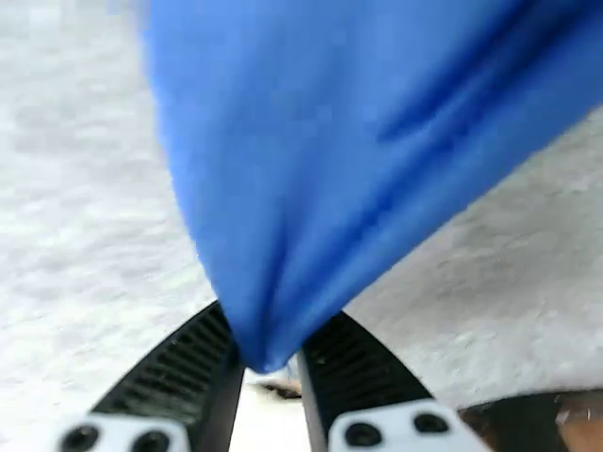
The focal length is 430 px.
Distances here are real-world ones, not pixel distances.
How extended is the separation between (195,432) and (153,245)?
9.5 cm

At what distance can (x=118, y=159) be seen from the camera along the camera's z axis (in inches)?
5.35

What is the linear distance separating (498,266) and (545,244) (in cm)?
1.9

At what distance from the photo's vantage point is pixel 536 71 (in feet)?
0.378

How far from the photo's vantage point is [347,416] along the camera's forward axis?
0.074 meters

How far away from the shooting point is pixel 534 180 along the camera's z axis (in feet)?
0.486

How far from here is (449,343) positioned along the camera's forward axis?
0.206m

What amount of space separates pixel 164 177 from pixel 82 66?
40 millimetres

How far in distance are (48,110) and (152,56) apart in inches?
1.56

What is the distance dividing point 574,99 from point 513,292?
9.2 cm

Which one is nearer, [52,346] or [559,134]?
[559,134]

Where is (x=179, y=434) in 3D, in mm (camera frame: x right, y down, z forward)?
(-19, 36, 72)

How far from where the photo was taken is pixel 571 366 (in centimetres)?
22.7

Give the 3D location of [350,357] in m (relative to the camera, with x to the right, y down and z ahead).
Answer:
(0.013, 0.030, 0.095)

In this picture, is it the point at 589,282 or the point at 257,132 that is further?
the point at 589,282

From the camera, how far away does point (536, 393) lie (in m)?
0.246

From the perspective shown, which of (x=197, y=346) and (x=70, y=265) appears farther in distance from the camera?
(x=70, y=265)

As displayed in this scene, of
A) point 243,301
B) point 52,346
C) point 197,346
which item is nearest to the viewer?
point 197,346

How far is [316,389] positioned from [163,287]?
0.106 m

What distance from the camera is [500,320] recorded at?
19.6cm

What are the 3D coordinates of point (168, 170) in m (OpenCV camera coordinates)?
(-0.040, -0.016, 0.139)

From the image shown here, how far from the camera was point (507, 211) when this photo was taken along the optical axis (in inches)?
6.18

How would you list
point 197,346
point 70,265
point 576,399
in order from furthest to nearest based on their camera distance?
1. point 576,399
2. point 70,265
3. point 197,346
